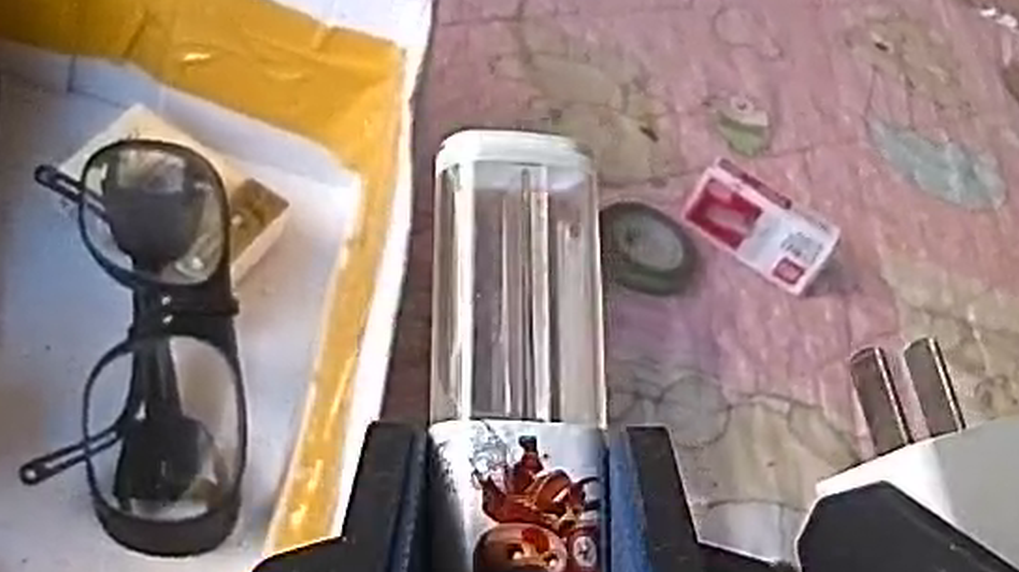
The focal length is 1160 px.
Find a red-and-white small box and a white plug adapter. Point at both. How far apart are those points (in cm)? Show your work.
Red-and-white small box: pixel (761, 227), depth ~ 52.7 cm
White plug adapter: pixel (963, 475), depth ~ 13.7 cm
Difference in the image plane ~ 6.1 cm
Depth difference = 52.7 - 13.7 = 39.0 cm
Distance = sqrt(difference in the image plane**2 + depth difference**2) = sqrt(6.1**2 + 39.0**2) = 39.5 cm
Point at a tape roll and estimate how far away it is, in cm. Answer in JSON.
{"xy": [649, 245], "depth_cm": 51.0}
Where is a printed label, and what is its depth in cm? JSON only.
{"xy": [530, 556], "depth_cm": 11.2}
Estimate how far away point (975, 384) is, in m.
0.538
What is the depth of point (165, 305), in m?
0.355
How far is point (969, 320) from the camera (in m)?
0.575
